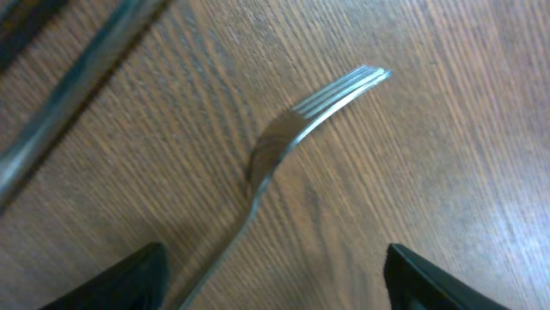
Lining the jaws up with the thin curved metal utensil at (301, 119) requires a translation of 1 cm to the right and 4 cm up.
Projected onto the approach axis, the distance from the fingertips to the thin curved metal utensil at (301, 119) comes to 4 cm.
